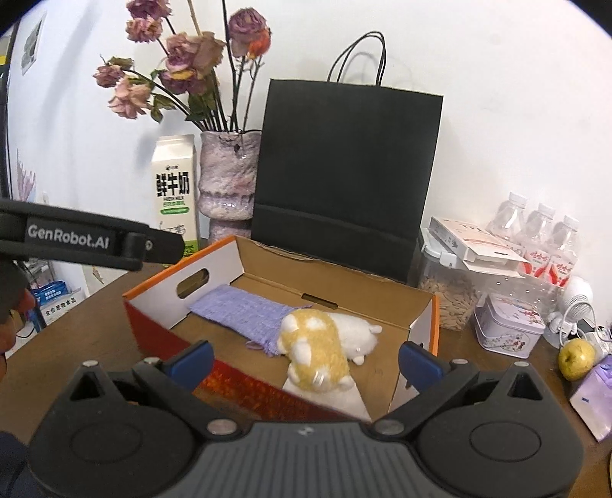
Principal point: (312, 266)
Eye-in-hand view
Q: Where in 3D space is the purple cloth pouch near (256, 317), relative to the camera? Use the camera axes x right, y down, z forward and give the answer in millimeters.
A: (-67, 54, 365)
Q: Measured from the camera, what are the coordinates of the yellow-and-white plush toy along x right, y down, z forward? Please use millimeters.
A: (2, 59, 269)
